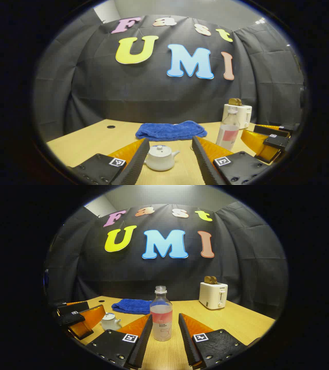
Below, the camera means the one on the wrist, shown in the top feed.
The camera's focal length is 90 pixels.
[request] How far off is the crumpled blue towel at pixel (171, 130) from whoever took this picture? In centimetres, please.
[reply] 44.1cm.
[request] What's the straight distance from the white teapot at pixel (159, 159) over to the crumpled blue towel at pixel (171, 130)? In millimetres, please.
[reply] 278mm.
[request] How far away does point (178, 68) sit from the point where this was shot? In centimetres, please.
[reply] 67.5cm.
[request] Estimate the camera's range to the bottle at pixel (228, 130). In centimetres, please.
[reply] 18.4cm.
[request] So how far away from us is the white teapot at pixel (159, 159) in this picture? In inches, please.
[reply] 6.7in.
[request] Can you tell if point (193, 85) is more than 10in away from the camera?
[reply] Yep.
